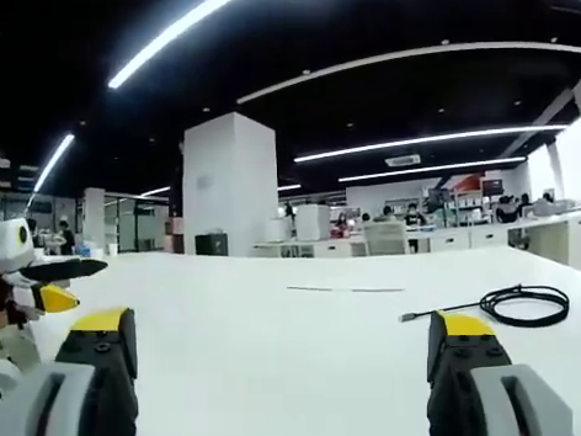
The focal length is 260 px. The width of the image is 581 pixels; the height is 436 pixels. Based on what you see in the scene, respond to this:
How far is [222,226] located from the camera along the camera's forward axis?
3432mm

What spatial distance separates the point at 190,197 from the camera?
3706mm

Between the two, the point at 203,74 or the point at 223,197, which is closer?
the point at 203,74

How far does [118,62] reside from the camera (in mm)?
2034

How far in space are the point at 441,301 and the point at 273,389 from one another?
0.36 m

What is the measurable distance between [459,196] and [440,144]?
1.38m

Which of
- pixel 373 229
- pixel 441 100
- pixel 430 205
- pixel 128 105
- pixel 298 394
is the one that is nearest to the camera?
pixel 298 394

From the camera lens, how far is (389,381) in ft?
0.67

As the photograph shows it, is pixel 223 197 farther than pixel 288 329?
Yes

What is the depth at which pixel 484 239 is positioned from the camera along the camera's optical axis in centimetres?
195.1

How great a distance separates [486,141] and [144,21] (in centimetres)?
643.7

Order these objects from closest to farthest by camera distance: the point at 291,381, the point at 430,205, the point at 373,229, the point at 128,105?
the point at 291,381 → the point at 373,229 → the point at 128,105 → the point at 430,205

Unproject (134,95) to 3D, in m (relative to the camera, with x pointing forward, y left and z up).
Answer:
(2.748, 2.094, 1.626)

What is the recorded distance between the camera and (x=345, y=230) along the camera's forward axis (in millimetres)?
3315

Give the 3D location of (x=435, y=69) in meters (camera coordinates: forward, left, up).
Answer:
(2.613, -1.933, 1.907)

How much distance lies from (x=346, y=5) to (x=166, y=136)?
140.00 inches

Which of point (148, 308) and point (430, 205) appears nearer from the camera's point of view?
point (148, 308)

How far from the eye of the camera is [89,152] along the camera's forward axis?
3925 mm

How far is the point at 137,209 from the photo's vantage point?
5493mm

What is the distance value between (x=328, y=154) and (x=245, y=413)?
5370 millimetres

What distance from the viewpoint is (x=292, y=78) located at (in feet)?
9.36

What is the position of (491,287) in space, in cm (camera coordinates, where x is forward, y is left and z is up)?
(40.6, -41.9, -15.2)

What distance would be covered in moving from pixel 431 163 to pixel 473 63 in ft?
10.05
